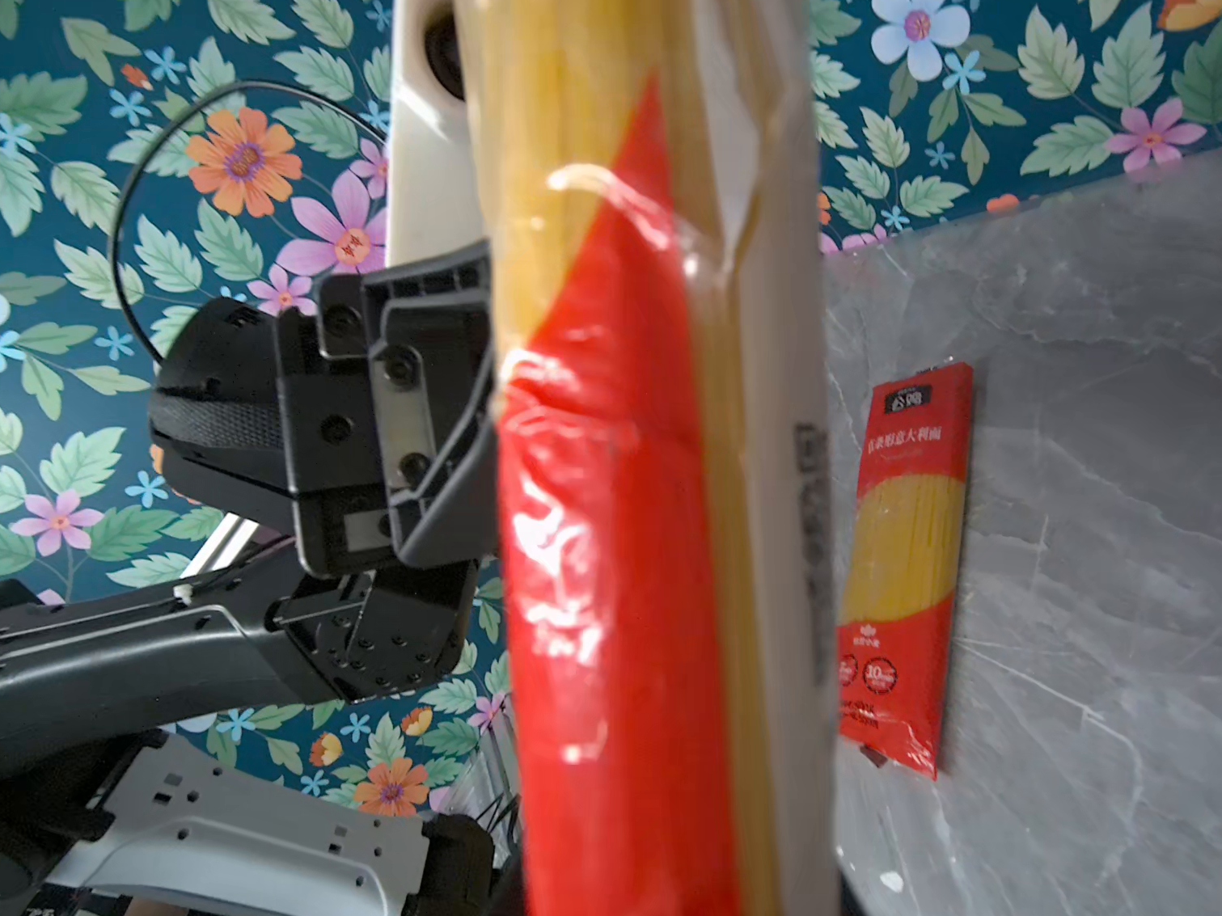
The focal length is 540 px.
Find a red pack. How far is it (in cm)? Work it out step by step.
Location: (896, 606)
Endpoints: (881, 753), (922, 372)
Apparent span = √((922 − 881)² + (753 − 372)²) = 383 px
Physical span ≈ 28.3 cm
Depth = focal length × physical span / apparent span = 540 × 28.3 / 383 = 39.9 cm
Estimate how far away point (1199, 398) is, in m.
0.323
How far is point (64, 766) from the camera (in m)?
0.292
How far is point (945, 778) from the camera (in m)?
0.318
